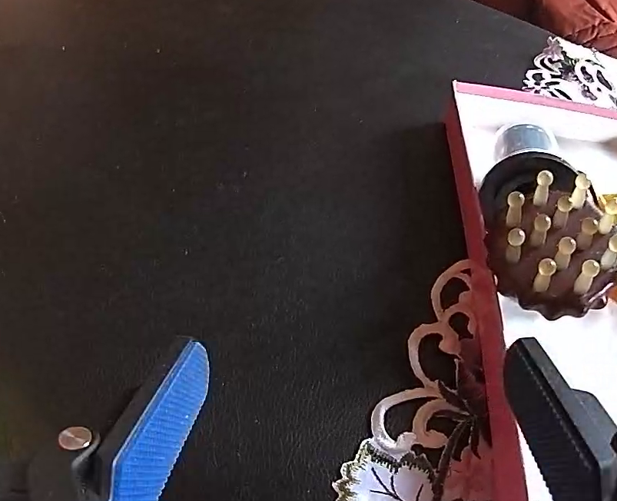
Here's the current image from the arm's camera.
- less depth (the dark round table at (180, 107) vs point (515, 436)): point (515, 436)
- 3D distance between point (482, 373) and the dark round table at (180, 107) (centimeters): 25.1
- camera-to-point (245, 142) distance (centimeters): 28.5
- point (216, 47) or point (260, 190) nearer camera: point (260, 190)
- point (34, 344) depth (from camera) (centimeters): 19.7
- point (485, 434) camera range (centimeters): 17.8
